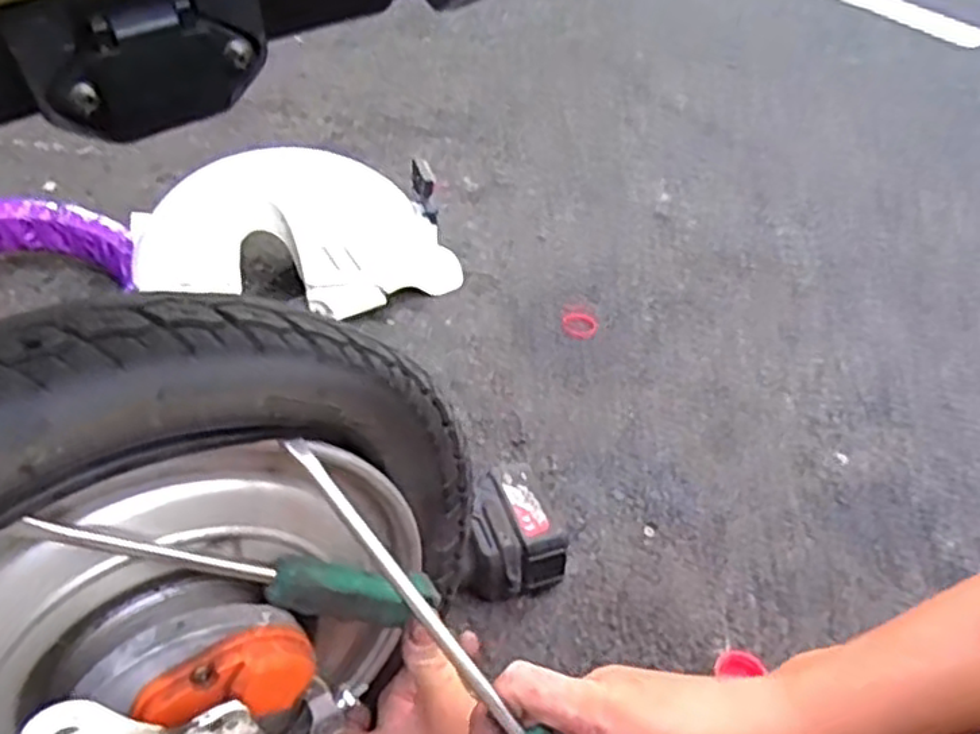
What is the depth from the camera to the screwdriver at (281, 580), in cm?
38.1
